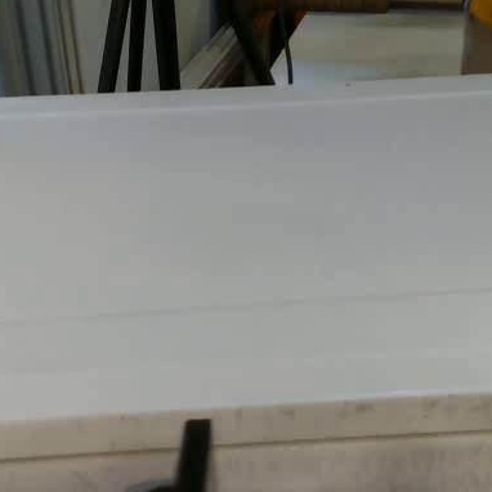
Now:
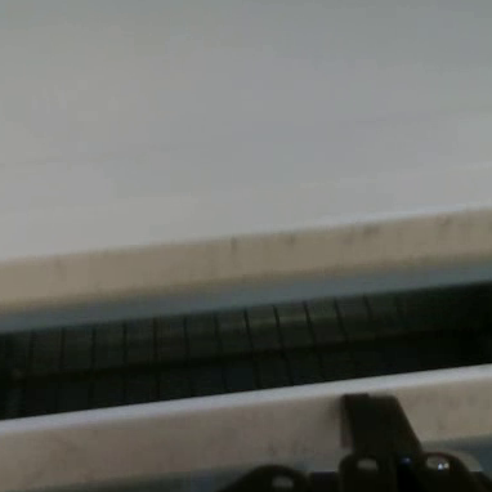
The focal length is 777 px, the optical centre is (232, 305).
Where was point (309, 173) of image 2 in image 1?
[310, 346]
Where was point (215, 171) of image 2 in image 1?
[225, 339]
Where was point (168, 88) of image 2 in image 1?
[187, 249]
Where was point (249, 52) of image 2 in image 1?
[262, 216]
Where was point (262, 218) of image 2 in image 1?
[265, 390]
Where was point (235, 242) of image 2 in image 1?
[239, 412]
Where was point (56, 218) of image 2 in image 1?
[79, 379]
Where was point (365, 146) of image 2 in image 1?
[361, 321]
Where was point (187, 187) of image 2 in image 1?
[199, 354]
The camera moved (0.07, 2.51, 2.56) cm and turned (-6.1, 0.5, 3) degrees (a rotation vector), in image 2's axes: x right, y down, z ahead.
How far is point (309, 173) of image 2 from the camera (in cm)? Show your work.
In image 1: (310, 346)
Lens distortion: small
Without the rotation = (310, 346) rotated by (6.1, -0.5, -3) degrees = (303, 259)
Disparity in y = 259 − 173 = 86 px
Pixels from centre = 259 − 305 = -46 px
Depth = (focal length × move down − pixels from centre × move ahead) ÷ disparity = (777 × 2.51 − (-46) × 2.56) ÷ 86 = (1950.27 − (-117.76)) ÷ 86 = 2068.03 ÷ 86 = 24.0 cm
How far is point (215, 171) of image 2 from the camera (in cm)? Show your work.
In image 1: (225, 339)
Lens distortion: small
Without the rotation = (225, 339) rotated by (6.1, -0.5, -3) degrees = (218, 257)
Disparity in y = 257 − 171 = 86 px
Pixels from centre = 257 − 305 = -48 px
Depth = (focal length × move down − pixels from centre × move ahead) ÷ disparity = (777 × 2.51 − (-48) × 2.56) ÷ 86 = (1950.27 − (-122.88)) ÷ 86 = 2073.15 ÷ 86 = 24.1 cm
